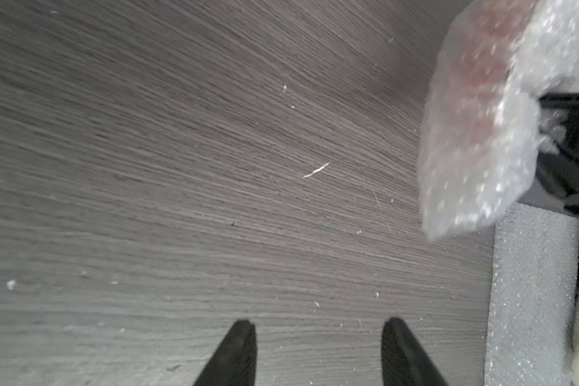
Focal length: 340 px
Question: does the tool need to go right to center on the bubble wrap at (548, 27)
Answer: yes

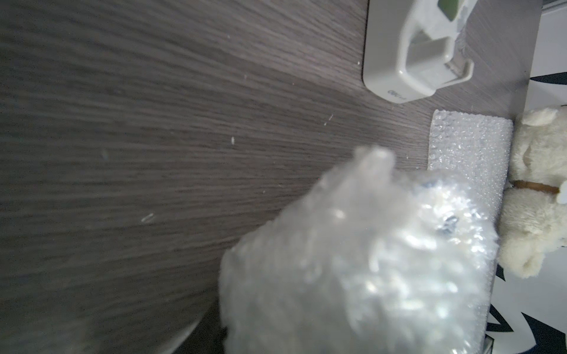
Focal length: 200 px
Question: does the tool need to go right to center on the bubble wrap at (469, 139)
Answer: yes

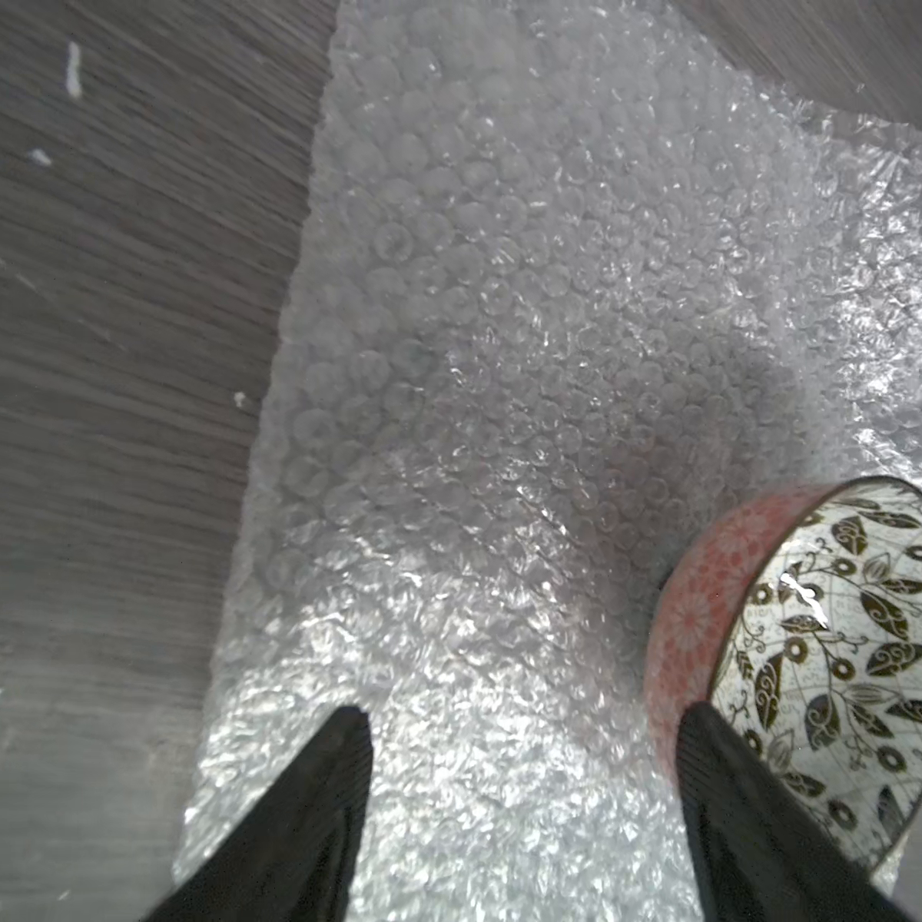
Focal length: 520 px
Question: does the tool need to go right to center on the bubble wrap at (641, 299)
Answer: yes

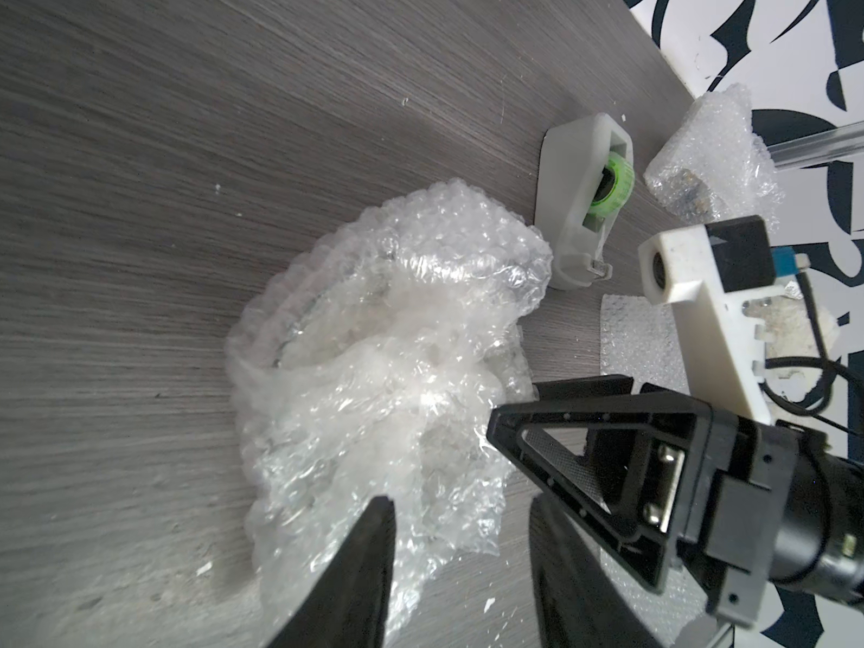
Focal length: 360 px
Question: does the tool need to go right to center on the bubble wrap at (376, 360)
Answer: no

